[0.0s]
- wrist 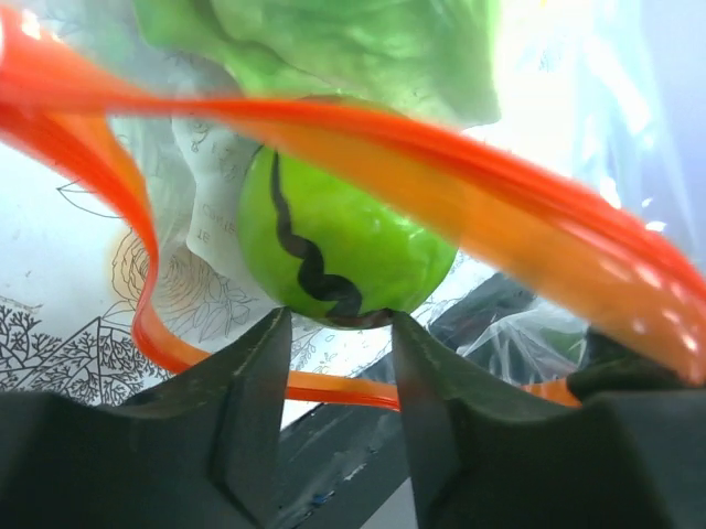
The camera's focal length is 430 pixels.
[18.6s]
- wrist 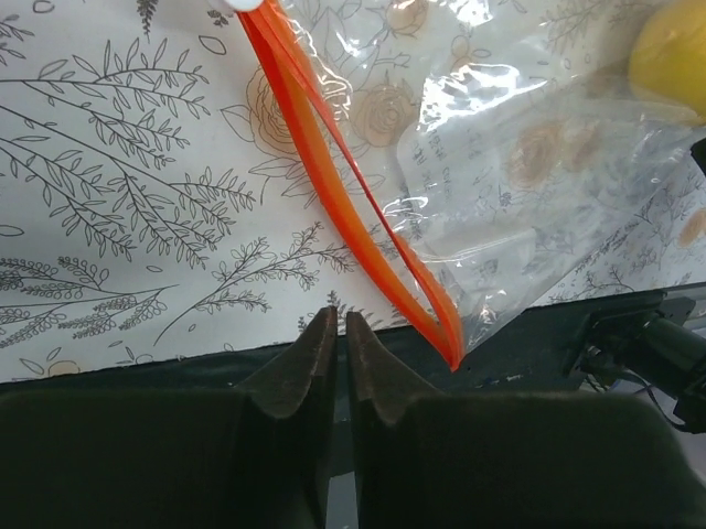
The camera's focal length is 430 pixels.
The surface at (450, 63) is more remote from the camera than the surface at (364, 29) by 25 mm.
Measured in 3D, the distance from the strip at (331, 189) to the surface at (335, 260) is 40 mm.
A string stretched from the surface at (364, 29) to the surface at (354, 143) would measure 43 mm.
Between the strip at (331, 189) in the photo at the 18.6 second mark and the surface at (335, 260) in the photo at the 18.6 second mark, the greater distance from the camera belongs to the surface at (335, 260) in the photo at the 18.6 second mark.
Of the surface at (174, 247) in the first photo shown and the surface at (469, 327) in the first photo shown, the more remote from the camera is the surface at (469, 327) in the first photo shown.
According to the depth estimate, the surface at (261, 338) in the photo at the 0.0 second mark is 112 mm from the camera.
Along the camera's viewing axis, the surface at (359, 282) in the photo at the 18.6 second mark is 223 mm out.
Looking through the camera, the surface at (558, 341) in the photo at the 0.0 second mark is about 333 mm away.
